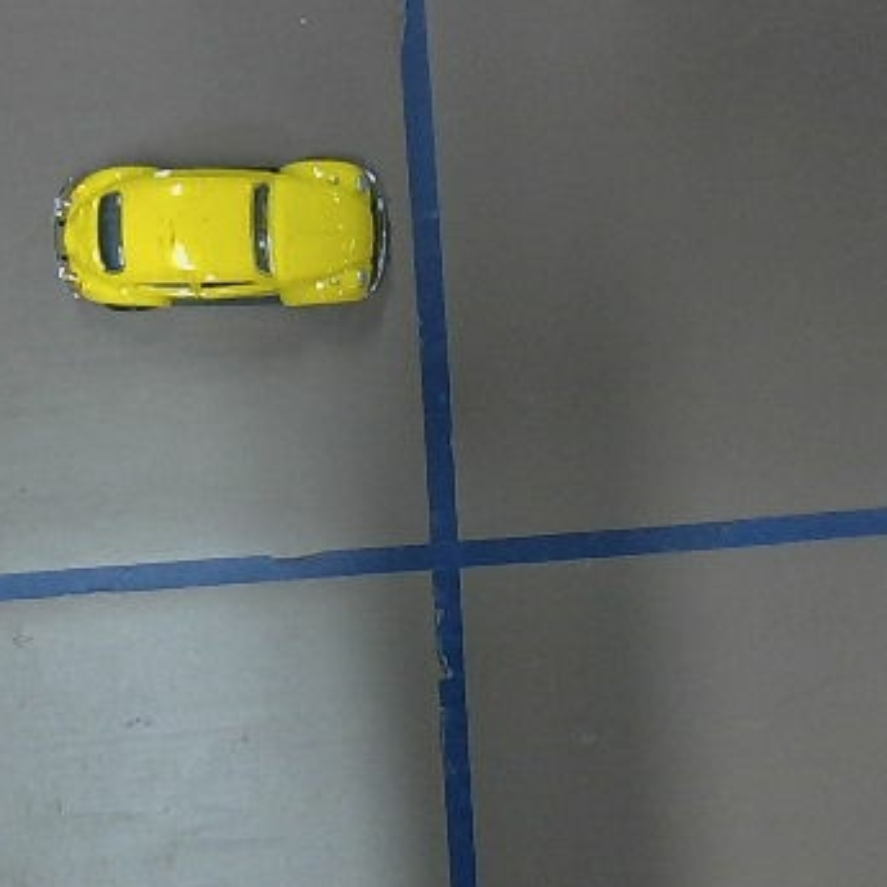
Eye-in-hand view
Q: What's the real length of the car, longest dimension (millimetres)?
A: about 113 millimetres
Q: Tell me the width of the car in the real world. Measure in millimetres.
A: about 43 millimetres
